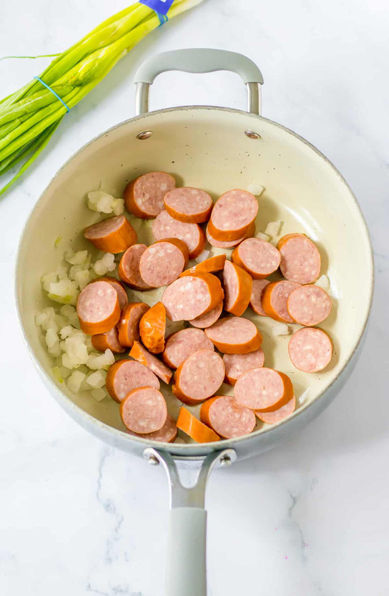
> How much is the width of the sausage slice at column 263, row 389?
Looks like 1.3in.
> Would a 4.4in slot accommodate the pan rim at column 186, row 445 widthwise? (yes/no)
No
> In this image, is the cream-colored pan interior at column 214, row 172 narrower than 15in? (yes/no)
Yes
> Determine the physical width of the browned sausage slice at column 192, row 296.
I'd estimate 1.3in.
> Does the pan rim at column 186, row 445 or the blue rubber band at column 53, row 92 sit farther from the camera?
The blue rubber band, by depth.
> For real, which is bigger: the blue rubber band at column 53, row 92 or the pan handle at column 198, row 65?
The pan handle is larger.
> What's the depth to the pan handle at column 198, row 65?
It's about 27.5in away.
